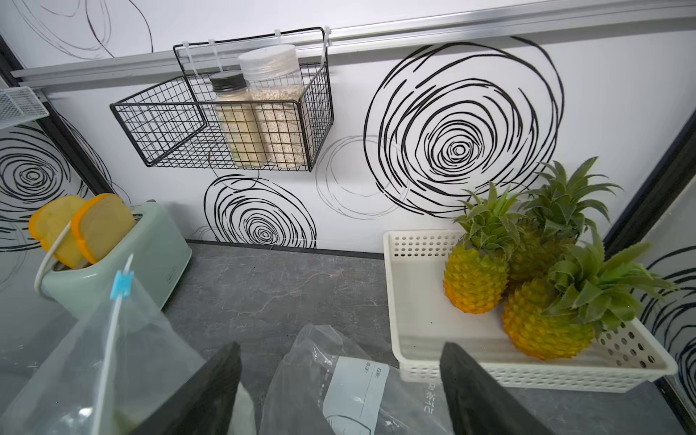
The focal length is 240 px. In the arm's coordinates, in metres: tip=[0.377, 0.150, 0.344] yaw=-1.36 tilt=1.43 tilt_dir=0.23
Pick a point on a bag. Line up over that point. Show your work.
Bag: pixel (334, 392)
Where the gripper would land: below the image
Gap right in the image ~ -0.048 m
Gap up in the image ~ 0.095 m
Image right, in the arm's axes = (cos(yaw), sin(yaw)) = (cos(-1.36), sin(-1.36)) = (0.209, -0.978)
Image up, in the arm's axes = (-sin(yaw), cos(yaw)) = (0.978, 0.209)
Move = gap right * image right + gap up * image up = -0.048 * (0.209, -0.978) + 0.095 * (0.978, 0.209) = (0.083, 0.067) m
New position = tip + move = (0.377, 0.150) + (0.083, 0.067) = (0.460, 0.217) m
Length of the move = sqrt(0.083**2 + 0.067**2) = 0.107 m
Lined up before the move (within 0.02 m)? 0.107 >= 0.02, so no
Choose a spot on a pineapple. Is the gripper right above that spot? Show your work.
Pineapple: pixel (477, 261)
Where the gripper would land: below the image
Gap right in the image ~ 0.190 m
Gap up in the image ~ 0.233 m
Image right, in the arm's axes = (cos(yaw), sin(yaw)) = (cos(-1.36), sin(-1.36)) = (0.209, -0.978)
Image up, in the arm's axes = (-sin(yaw), cos(yaw)) = (0.978, 0.209)
Move = gap right * image right + gap up * image up = 0.190 * (0.209, -0.978) + 0.233 * (0.978, 0.209) = (0.268, -0.137) m
New position = tip + move = (0.377, 0.150) + (0.268, -0.137) = (0.645, 0.013) m
Length of the move = sqrt(0.268**2 + (-0.137)**2) = 0.301 m
Lined up (within 0.02 m)? 0.301 >= 0.02, so no
